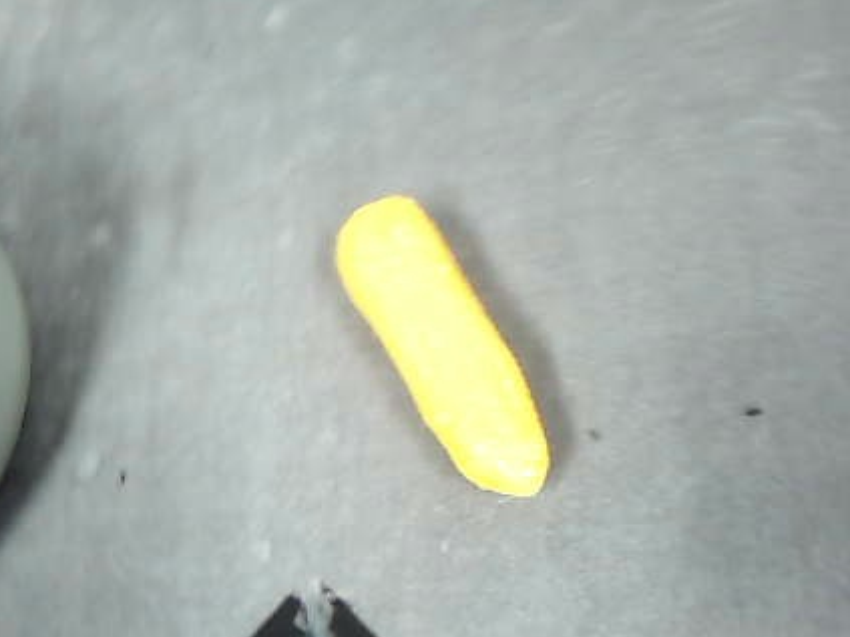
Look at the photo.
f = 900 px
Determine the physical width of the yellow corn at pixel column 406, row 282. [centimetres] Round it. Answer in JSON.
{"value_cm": 4}
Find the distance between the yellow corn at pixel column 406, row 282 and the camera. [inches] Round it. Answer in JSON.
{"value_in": 13}
